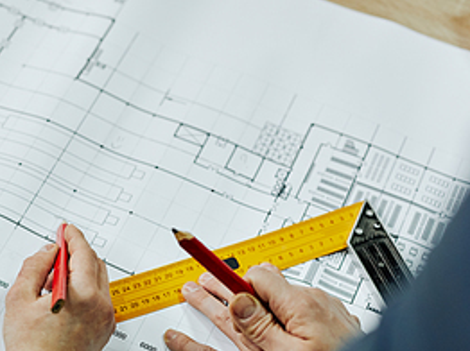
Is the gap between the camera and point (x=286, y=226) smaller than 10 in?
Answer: No.
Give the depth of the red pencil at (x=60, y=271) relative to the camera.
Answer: Approximately 26.6 in.
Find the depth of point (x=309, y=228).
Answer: Roughly 29.4 in from the viewpoint.
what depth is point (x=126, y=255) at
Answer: Estimated at 29.0 in.
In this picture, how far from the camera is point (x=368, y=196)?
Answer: Approximately 30.0 in.
